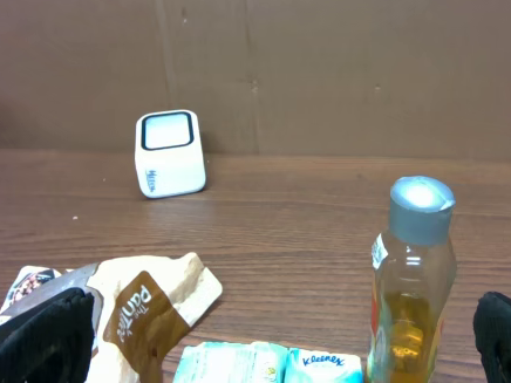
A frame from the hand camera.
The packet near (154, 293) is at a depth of 30 cm.
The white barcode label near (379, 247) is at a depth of 21 cm.
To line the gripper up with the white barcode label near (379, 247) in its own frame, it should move 5 cm right and 5 cm down.
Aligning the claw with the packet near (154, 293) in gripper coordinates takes 11 cm left and 14 cm down.
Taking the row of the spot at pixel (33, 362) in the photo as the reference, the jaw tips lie above it.
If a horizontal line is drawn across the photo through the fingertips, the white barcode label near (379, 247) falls above it.
